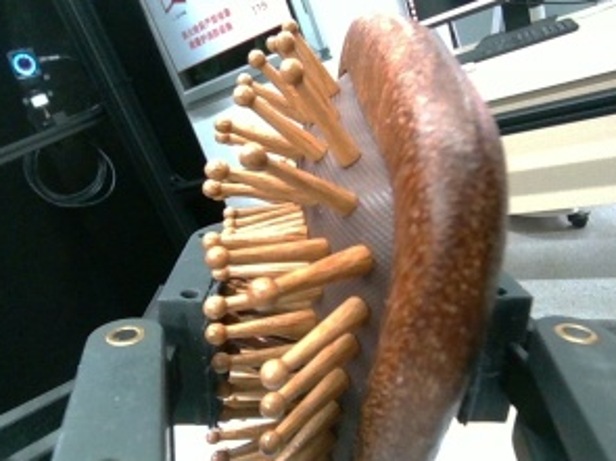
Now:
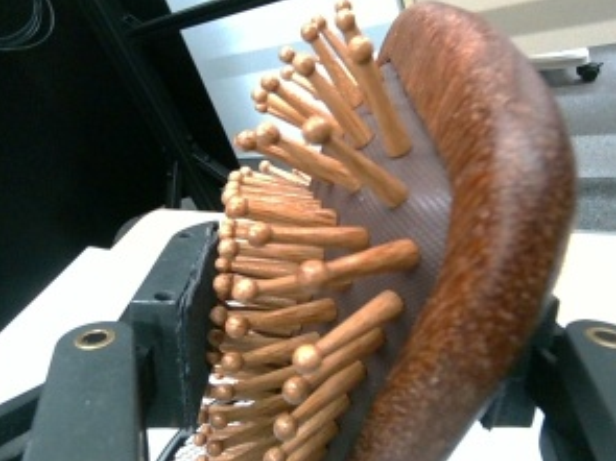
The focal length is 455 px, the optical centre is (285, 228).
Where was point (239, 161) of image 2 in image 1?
hidden
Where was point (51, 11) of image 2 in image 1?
[113, 174]
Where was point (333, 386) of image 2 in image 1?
moved
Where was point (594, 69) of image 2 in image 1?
[583, 217]
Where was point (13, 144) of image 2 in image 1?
[67, 284]
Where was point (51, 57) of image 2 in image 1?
[108, 209]
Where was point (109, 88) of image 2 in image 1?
[153, 233]
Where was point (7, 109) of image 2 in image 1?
[66, 253]
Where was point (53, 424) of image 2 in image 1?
on the gripper
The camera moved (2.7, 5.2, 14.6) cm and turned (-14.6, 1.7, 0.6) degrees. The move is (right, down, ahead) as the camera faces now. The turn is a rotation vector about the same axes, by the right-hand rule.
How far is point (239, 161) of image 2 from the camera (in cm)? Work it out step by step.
In image 1: hidden, so can't triangulate
Depth by eye ≈ 157.1 cm
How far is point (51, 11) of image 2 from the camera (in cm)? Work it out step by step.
In image 1: (113, 174)
Lens distortion: small
Without the rotation = (113, 174) rotated by (14.6, -1.7, -0.6) degrees = (84, 51)
Disparity in y = 51 - 11 = 40 px
Pixels from centre = 51 - 228 = -177 px
Depth = (focal length · move down - pixels from centre · move ahead) / disparity = (455 · 5.2 - (-177) · 14.6) / 40 = (2366 - (-2584.2)) / 40 = 4950.2 / 40 = 123.8 cm
